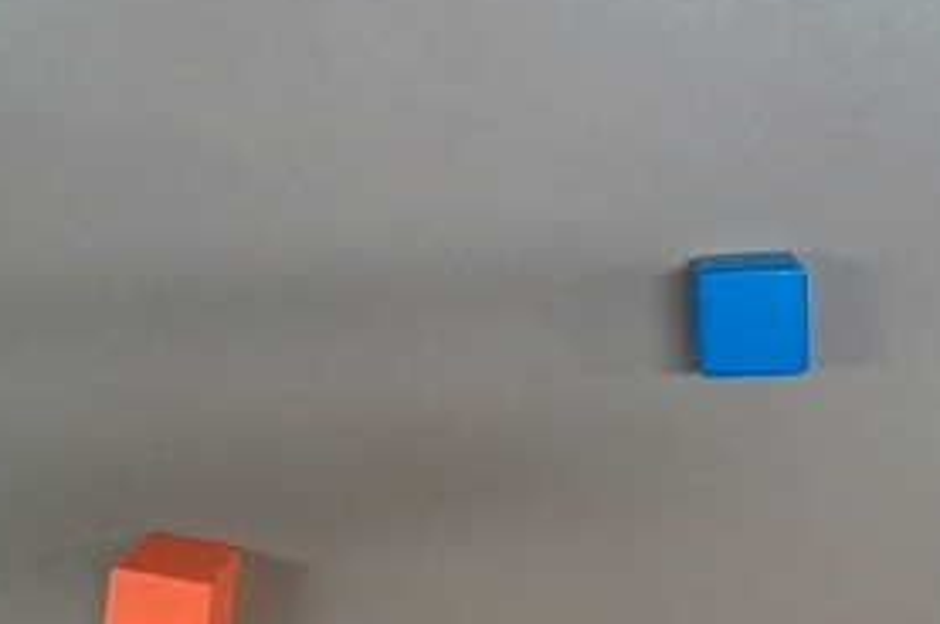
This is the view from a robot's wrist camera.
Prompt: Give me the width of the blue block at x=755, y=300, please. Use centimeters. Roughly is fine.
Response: 5cm.

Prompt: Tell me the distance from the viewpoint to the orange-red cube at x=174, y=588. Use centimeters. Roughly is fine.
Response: 62cm.

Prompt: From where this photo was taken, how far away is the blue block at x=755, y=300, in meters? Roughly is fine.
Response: 0.59m.

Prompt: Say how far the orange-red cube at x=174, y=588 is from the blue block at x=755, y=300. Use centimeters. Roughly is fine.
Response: 31cm.

